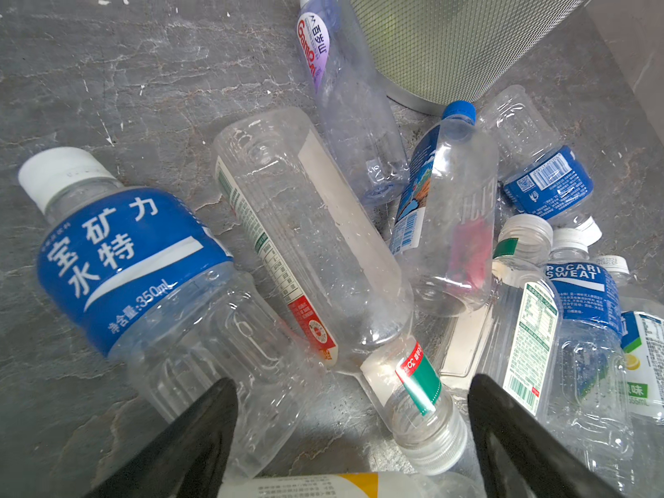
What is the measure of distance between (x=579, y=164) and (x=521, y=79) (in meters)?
0.212

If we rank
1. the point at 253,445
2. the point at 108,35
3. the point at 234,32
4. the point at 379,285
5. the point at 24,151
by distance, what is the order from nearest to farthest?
the point at 253,445 → the point at 379,285 → the point at 24,151 → the point at 108,35 → the point at 234,32

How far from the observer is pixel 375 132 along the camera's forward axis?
0.193m

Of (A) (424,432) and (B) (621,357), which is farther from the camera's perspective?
(B) (621,357)

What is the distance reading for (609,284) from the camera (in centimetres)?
20.0

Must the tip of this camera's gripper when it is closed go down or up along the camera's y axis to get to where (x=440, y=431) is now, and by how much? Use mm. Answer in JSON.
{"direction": "down", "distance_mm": 45}

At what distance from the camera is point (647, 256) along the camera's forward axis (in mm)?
343

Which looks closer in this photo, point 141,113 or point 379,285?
point 379,285

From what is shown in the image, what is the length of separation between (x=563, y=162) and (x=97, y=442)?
1.211 feet

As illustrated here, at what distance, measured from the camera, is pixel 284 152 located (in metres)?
0.152

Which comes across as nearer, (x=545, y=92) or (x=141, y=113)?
(x=141, y=113)

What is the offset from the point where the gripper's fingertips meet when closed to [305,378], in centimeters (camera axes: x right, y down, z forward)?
(-1.9, 0.8, 3.3)

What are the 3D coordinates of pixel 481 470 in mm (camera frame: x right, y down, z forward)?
(47, 65, 87)

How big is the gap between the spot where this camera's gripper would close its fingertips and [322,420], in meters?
0.099

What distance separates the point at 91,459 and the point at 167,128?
180 millimetres

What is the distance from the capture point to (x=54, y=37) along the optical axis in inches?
7.77

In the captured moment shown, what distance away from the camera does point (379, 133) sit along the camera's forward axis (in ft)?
0.631

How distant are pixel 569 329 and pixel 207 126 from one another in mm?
302

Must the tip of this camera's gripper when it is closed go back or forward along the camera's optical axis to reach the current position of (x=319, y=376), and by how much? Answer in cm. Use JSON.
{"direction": "forward", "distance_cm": 4.3}

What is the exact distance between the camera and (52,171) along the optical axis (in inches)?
5.27

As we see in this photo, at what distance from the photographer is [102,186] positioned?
0.455 feet

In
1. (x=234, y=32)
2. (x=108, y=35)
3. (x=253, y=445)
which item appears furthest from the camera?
(x=234, y=32)

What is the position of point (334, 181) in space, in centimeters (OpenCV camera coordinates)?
(0.2, -3.6, 15.9)

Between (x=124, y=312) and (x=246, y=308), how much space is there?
0.043 meters

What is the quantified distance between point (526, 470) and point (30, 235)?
0.777 ft

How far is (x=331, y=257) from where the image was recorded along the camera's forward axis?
145 mm

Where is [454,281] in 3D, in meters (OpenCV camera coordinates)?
(0.075, 0.018, 0.165)
